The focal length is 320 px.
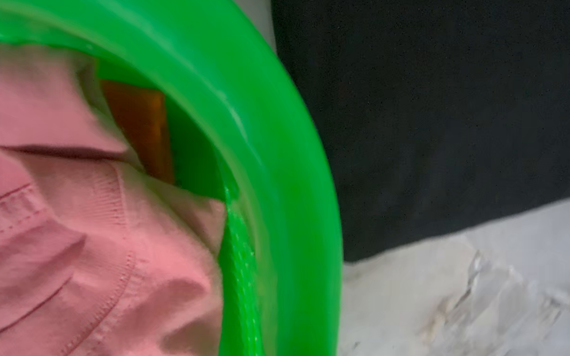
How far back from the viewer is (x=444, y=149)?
14.5 centimetres

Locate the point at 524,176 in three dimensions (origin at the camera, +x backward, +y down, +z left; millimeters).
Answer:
(-158, 0, -123)

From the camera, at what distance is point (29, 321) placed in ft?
0.379

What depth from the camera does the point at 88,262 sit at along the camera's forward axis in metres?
0.116

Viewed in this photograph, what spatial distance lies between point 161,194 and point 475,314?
21.7 centimetres

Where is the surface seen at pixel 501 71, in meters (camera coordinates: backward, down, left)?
(-0.140, -0.044, -0.097)

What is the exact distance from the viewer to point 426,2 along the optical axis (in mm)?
128

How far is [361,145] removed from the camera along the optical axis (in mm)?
137

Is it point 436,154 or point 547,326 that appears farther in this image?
point 547,326

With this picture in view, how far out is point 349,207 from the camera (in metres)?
0.146

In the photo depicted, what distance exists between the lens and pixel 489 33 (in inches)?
5.33

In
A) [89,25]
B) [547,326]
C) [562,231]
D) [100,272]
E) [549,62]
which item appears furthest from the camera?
[547,326]

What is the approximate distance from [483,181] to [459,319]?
0.351 feet

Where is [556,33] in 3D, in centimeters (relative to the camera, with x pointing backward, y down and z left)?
(-14.0, -6.0, -12.2)

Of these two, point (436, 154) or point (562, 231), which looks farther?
point (562, 231)

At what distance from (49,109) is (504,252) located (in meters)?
0.240

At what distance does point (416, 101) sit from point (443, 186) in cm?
4.2

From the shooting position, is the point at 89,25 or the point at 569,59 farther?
the point at 569,59

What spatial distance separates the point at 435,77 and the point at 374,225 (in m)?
0.066

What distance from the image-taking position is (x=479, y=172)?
0.152 m

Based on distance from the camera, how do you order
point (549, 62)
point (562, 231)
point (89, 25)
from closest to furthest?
point (89, 25) < point (549, 62) < point (562, 231)

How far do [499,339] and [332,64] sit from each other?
0.225 metres

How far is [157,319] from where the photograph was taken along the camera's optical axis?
4.55 inches
